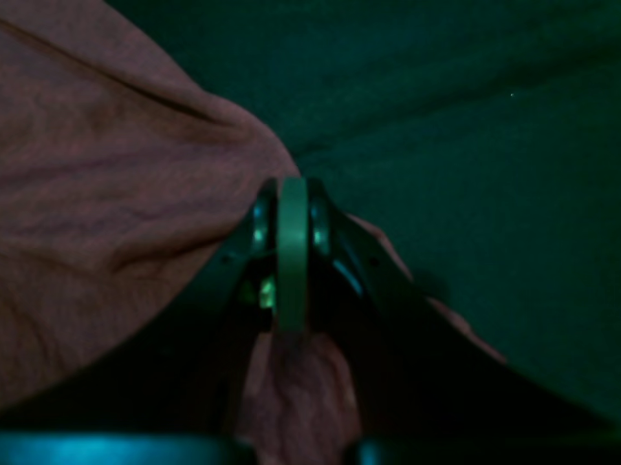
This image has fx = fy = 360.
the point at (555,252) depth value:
14.5 centimetres
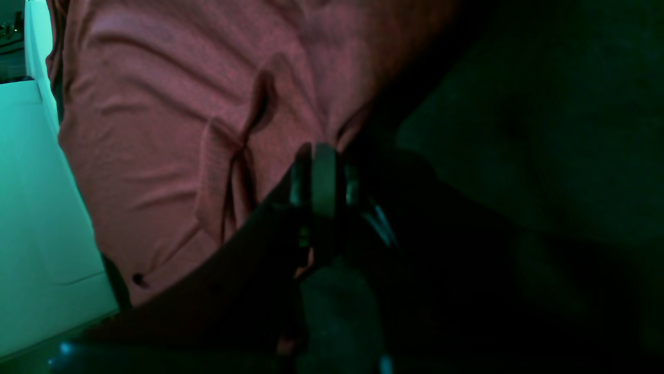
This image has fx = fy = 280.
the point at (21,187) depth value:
65.6 centimetres
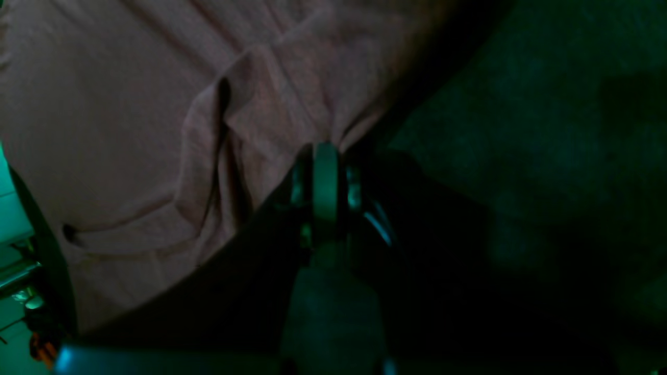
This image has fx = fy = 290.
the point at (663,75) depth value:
5.9 centimetres
